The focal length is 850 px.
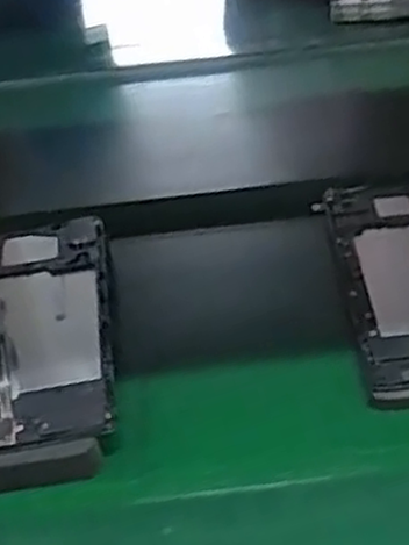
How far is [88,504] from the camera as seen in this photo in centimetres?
46.1

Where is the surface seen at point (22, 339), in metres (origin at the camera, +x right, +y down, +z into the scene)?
(-0.120, 0.045, 0.566)

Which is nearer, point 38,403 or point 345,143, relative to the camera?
point 38,403

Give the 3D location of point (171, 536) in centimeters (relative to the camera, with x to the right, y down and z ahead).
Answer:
(-1.8, 13.8, 43.2)

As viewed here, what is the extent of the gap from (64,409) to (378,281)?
0.765 ft

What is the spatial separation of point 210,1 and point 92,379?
0.889 meters

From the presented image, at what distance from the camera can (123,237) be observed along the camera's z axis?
703 mm

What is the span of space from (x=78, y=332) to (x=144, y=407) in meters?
0.072

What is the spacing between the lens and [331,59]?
97.0 centimetres

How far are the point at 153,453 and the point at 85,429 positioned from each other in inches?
1.69

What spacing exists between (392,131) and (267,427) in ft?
1.669

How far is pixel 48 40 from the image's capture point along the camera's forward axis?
108.7 centimetres

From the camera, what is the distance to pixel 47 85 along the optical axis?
3.221 feet

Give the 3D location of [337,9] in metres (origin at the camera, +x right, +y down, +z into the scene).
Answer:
(0.156, -0.303, 1.024)

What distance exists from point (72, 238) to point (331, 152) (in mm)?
378

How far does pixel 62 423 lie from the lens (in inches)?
19.01

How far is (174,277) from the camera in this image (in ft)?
2.139

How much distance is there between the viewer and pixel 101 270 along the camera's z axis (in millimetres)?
617

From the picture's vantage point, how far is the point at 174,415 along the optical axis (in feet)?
1.684
